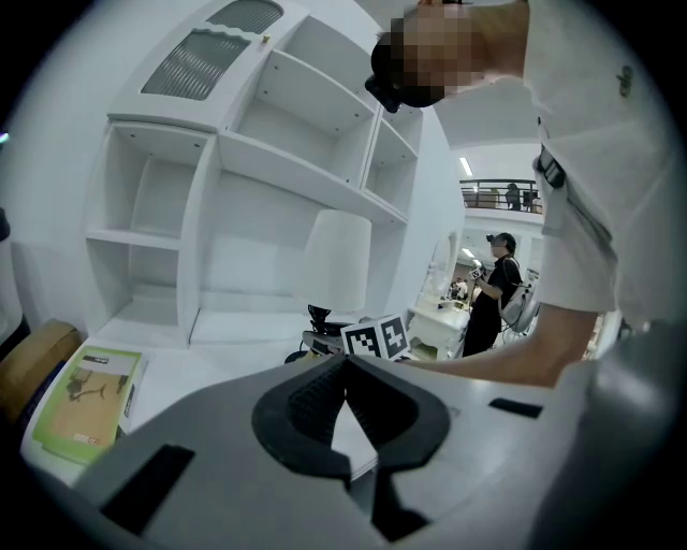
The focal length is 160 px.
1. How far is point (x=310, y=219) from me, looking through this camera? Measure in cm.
67.1
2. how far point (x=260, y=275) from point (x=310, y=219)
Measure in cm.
31.4
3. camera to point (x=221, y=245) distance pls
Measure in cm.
49.5
